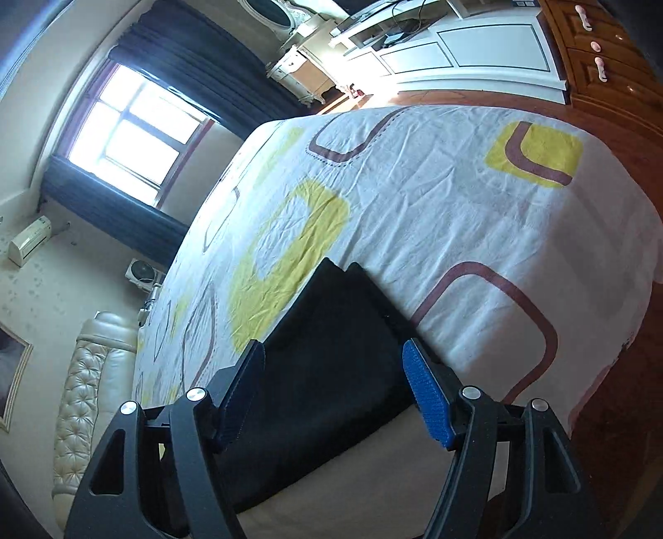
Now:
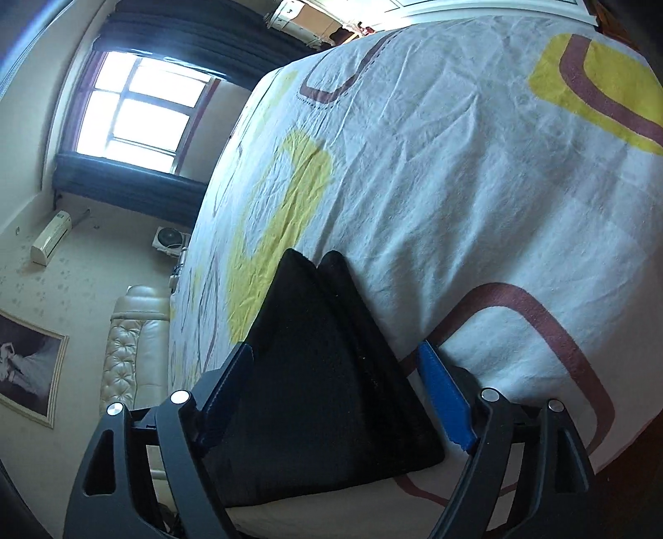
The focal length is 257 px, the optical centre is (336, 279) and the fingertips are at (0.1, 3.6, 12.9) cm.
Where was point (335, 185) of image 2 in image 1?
[354, 222]
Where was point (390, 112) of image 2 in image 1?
[396, 175]
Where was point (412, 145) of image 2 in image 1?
[411, 197]
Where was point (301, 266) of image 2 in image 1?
[335, 270]
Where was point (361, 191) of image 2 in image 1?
[375, 225]
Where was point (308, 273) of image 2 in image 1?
[341, 275]
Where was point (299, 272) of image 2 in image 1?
[334, 274]
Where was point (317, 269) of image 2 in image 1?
[345, 272]
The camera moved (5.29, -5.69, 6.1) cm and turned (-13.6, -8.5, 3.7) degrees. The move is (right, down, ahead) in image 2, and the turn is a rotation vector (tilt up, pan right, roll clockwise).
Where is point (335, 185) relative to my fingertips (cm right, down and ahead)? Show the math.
Same point in image 1: (354, 222)
Lens distortion: small
With the camera's turn undone = (354, 222) rotated by (13.6, 8.5, -3.7) degrees = (390, 148)
Parallax in x = 390 - 335 = 55 px
Pixels from centre = 390 - 336 = 54 px
Depth = (focal length * move right - pixels from centre * move ahead) / parallax = (257 * 5.29 - 54 * 6.1) / 55 = (1359.53 - 329.4) / 55 = 1030.13 / 55 = 18.7 cm
Right of the camera: about 0.0 cm
Down from the camera: about -7.1 cm
Offset = (right, down, depth) - fingertips = (0.0, -7.1, 18.7) - (0.1, 3.6, 12.9) = (-0.1, -10.7, 5.8) cm
Would closing now pinch that exact spot? no
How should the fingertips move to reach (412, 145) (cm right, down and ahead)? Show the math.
Same point in image 1: (411, 197)
Lens distortion: noticeable, but triangulation still works here
With the camera's turn undone = (411, 197) rotated by (13.6, 8.5, -3.7) degrees = (458, 108)
Parallax in x = 458 - 412 = 46 px
Pixels from centre = 458 - 336 = 122 px
Depth = (focal length * move right - pixels from centre * move ahead) / parallax = (257 * 5.29 - 122 * 6.1) / 46 = (1359.53 - 744.2) / 46 = 615.33 / 46 = 13.4 cm
Right of the camera: about 4.5 cm
Down from the camera: about -8.0 cm
Offset = (right, down, depth) - fingertips = (4.5, -8.0, 13.4) - (0.1, 3.6, 12.9) = (4.4, -11.6, 0.5) cm
Would closing now pinch that exact spot? no
